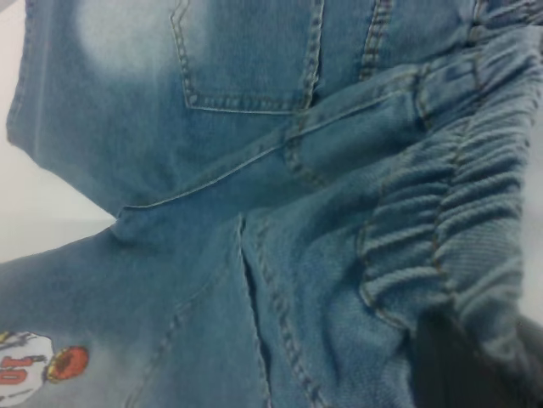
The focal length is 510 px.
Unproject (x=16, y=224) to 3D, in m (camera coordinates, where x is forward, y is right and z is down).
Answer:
(0.580, -0.279, 0.017)

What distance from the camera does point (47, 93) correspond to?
48.8 cm

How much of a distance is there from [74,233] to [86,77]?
149 mm

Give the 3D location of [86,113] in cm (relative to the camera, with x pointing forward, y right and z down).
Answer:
(45.5, -15.9, -8.4)

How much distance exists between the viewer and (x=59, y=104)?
1.568 ft

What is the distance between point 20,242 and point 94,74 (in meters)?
0.231

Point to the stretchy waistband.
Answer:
(458, 220)

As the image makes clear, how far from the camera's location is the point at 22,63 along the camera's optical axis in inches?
20.91

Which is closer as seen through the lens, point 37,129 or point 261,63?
point 261,63

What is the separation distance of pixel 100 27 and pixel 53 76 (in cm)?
7.4

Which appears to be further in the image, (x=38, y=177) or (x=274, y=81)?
(x=38, y=177)

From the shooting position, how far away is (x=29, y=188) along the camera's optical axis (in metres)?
0.564

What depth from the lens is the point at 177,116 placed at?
0.388 m

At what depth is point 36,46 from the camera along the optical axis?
1.663 ft

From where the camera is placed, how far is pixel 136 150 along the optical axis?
41.6 centimetres

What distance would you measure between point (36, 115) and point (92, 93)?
8.8 cm

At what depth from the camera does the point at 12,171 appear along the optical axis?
588mm

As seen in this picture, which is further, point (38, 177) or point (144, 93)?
point (38, 177)
